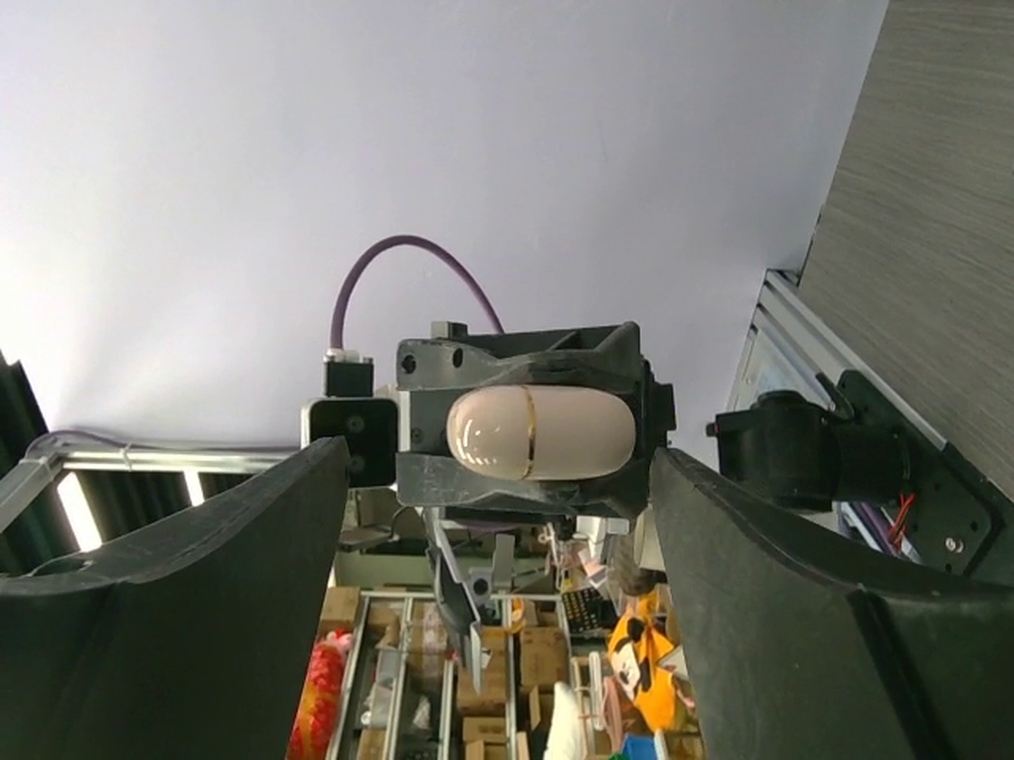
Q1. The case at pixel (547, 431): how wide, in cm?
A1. 2.4 centimetres

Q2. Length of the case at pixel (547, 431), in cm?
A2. 4.9 centimetres

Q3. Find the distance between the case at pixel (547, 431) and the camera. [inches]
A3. 6.0 inches

